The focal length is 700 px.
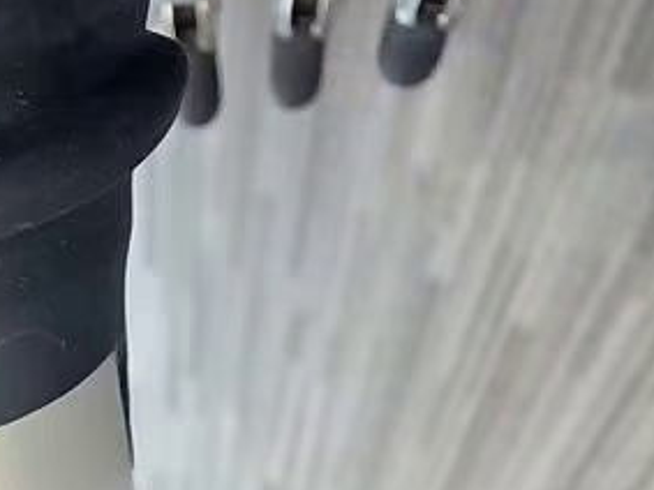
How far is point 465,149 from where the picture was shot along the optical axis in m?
0.737

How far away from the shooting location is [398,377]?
0.957 meters

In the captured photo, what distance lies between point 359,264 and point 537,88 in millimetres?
339

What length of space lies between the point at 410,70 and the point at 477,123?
529mm

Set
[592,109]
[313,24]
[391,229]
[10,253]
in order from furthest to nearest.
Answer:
[391,229] > [592,109] > [313,24] > [10,253]

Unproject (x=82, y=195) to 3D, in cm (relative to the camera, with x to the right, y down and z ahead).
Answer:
(-2.2, -0.4, 6.0)

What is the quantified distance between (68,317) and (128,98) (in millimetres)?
22

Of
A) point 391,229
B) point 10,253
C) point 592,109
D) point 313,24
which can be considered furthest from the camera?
point 391,229

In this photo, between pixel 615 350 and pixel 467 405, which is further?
pixel 467 405

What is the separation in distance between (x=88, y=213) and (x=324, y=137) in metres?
0.798

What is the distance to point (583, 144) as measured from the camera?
0.656 metres

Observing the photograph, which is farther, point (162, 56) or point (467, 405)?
point (467, 405)

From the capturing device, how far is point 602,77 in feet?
2.034

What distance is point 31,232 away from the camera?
0.058 m

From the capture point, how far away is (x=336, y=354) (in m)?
1.019

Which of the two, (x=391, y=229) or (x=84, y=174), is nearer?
(x=84, y=174)

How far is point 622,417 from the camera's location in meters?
0.770

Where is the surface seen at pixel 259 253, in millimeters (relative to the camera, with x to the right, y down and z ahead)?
(-99, 14, 1035)

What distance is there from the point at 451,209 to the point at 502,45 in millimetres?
193

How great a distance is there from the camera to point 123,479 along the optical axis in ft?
0.273

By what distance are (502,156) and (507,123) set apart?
0.034 m

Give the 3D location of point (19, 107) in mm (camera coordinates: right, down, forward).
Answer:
(-25, -11, 54)

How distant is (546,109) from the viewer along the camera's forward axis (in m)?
0.664
